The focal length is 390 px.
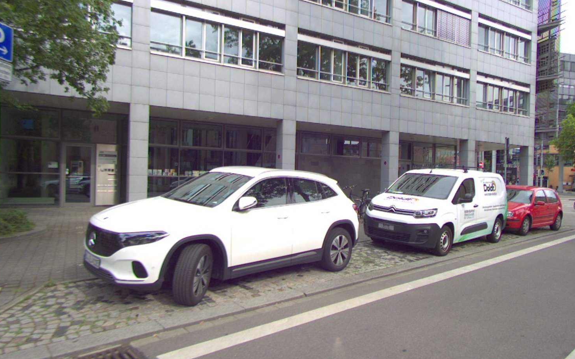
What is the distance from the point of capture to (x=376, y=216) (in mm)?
8462

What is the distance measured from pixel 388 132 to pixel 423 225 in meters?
12.1

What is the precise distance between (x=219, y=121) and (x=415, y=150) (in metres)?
12.4

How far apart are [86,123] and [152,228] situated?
19546 mm

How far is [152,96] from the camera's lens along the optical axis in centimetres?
1369

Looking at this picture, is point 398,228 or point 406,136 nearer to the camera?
point 398,228

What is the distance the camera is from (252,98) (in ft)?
51.0

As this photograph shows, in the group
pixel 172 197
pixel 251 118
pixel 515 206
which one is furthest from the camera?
pixel 251 118

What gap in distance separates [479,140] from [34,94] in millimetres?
22665

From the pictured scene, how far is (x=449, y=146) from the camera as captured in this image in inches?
1095

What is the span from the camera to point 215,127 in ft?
66.0

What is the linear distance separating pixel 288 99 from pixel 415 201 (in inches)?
368

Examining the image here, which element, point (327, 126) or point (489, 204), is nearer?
point (489, 204)

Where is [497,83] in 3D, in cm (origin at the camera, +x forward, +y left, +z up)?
(2349, -1266, 555)

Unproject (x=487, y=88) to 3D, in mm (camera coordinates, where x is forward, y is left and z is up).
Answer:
(23098, -11814, 5167)

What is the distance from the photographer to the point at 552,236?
11.2m

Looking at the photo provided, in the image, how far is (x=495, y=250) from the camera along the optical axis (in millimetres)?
8728

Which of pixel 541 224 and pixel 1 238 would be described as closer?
pixel 1 238

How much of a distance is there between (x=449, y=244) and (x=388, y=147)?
11489mm

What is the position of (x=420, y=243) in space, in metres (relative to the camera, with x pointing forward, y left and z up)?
(7.85, -2.68, -1.24)

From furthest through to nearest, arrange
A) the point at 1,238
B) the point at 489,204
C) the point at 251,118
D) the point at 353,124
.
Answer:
the point at 353,124
the point at 251,118
the point at 489,204
the point at 1,238

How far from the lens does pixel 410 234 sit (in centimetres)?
799

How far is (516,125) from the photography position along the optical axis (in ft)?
78.7
